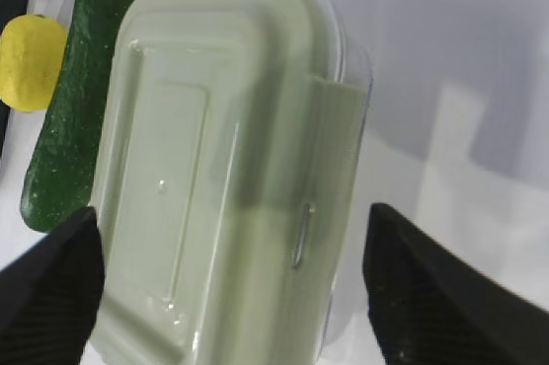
Suppose a fan blew on the cucumber from the side that faces away from the centre of the picture. Which way would it get pushed, right or left?
right
Cropping away the lower part of the picture bit by bit, which of the lemon or the cucumber is the last to remain?
the lemon
If the arm reached for the image centre instead of the cucumber, which way would it be off from the cucumber, left or right?
right
